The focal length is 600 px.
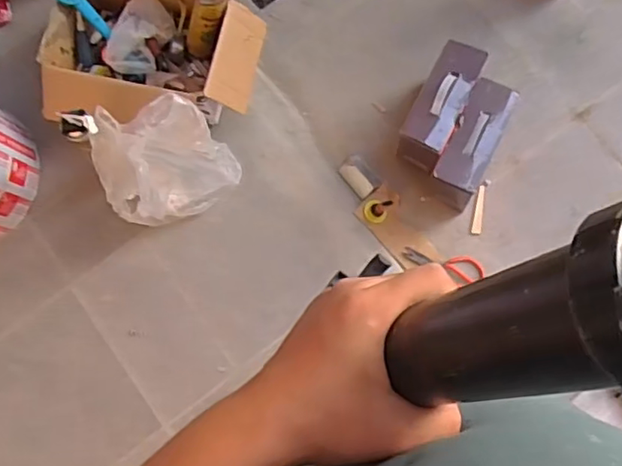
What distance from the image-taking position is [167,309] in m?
1.441

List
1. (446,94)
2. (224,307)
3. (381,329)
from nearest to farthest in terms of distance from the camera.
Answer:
(381,329)
(446,94)
(224,307)

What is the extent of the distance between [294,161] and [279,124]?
10.4 cm

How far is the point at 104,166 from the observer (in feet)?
4.138

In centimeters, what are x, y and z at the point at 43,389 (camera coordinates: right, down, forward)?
(-63.3, 37.1, 146.6)

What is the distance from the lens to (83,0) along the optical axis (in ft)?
4.537

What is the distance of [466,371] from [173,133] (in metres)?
1.003

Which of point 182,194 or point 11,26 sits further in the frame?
point 11,26

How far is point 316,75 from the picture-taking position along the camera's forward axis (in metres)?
1.523

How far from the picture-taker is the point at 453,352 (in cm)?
31.0

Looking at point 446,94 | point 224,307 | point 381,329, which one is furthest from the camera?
point 224,307

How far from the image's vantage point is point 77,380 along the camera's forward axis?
1.469m

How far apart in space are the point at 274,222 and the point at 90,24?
63.2 cm

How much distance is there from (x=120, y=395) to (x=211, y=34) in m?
0.877

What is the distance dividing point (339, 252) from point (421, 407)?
1.054 meters

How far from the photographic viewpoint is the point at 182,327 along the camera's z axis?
1432mm

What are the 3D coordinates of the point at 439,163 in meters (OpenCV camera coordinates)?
(0.276, -0.150, 1.271)

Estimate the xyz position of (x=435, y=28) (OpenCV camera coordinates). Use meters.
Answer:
(0.314, -0.516, 1.490)

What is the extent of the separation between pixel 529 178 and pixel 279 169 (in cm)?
61.5

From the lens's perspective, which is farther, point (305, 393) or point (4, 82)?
point (4, 82)

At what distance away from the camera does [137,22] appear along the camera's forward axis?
1410mm

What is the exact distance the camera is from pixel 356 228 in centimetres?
141.8

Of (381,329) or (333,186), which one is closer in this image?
(381,329)
